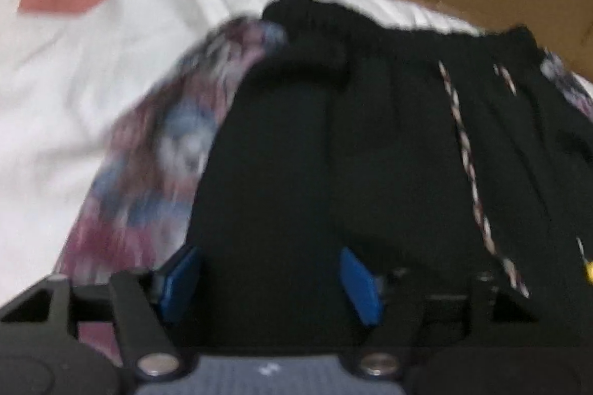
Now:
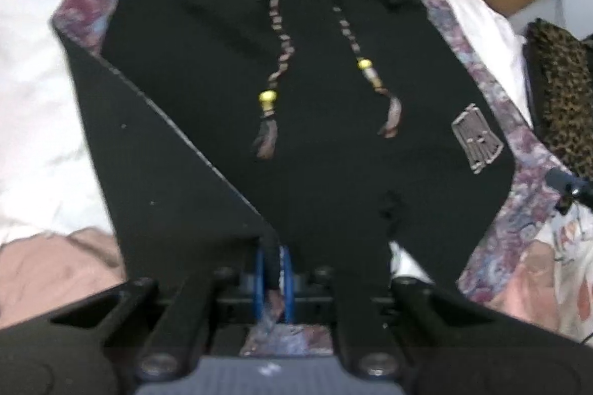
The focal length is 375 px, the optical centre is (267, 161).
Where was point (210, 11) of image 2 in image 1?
[390, 243]
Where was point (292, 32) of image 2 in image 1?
[517, 254]
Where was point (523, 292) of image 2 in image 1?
out of view
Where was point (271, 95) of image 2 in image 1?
hidden
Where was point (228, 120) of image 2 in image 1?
out of view
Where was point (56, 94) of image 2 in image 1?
out of view
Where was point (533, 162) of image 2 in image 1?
out of view
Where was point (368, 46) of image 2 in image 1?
out of view
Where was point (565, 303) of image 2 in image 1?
out of view
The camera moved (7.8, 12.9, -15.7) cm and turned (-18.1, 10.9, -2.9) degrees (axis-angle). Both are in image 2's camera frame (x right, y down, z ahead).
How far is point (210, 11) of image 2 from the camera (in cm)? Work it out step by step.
Match in image 1: (390, 243)
Lens distortion: too large to triangulate
Depth ≈ 33.3 cm
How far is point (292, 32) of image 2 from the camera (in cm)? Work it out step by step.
Match in image 1: (517, 254)
Lens distortion: too large to triangulate
Depth ≈ 36.0 cm
